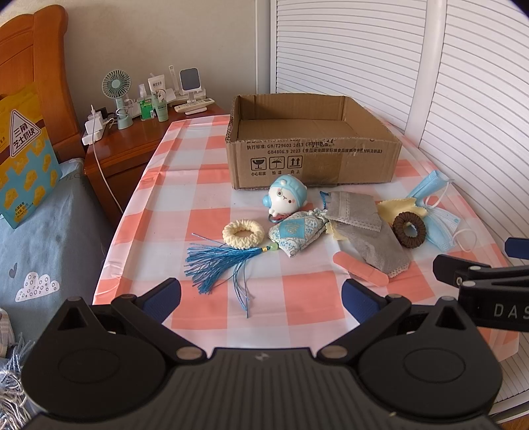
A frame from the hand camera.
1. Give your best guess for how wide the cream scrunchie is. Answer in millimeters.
47 mm
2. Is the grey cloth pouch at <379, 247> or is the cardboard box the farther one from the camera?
The cardboard box
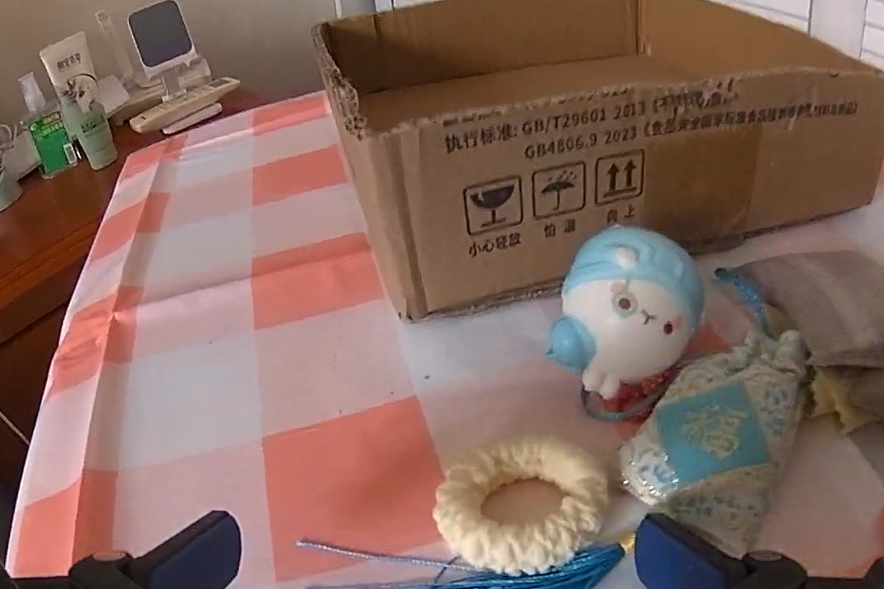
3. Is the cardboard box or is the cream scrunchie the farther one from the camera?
The cardboard box
